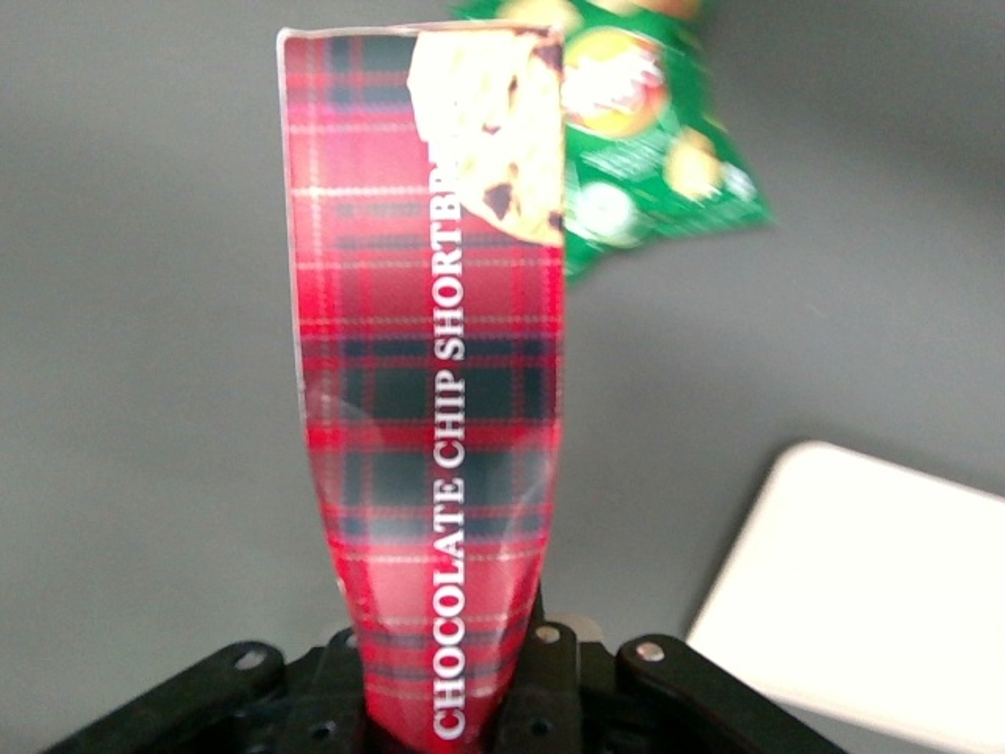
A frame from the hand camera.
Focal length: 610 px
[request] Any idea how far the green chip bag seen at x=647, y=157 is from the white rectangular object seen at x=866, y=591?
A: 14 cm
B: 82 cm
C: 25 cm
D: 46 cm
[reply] D: 46 cm
